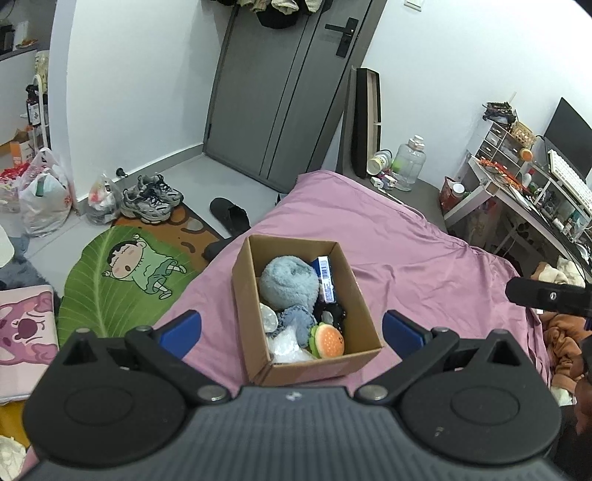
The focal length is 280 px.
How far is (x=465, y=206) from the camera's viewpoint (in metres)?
0.828

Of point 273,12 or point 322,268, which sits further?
point 273,12

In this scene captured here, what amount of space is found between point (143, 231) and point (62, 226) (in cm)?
41.5

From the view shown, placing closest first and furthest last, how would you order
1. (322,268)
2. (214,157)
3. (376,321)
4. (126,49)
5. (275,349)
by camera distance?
(275,349) → (322,268) → (376,321) → (126,49) → (214,157)

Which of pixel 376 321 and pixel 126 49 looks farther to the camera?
pixel 126 49

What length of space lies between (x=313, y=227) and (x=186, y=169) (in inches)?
45.80

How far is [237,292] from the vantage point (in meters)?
0.395

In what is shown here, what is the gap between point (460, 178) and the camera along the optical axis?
3.475ft

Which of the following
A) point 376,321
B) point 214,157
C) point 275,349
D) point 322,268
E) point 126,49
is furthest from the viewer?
point 214,157

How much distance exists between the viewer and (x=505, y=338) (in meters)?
0.072

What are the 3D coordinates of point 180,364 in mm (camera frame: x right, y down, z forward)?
(-32, 34, 69)

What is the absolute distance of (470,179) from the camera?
1.002 meters

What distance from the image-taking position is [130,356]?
0.078 m

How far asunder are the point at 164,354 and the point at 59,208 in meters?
1.232

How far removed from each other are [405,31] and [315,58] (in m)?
0.457

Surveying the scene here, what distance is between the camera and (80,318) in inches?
26.91

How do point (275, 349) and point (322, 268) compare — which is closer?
point (275, 349)

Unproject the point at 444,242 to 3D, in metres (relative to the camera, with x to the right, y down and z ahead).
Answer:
(0.446, -0.010, 0.723)

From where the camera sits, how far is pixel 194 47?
1059 millimetres

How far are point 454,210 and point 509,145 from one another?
1.307 feet

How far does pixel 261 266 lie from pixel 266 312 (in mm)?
93

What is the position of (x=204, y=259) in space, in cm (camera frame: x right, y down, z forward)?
(-34.5, 5.0, 104.7)

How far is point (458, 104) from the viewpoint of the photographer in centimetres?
93.8
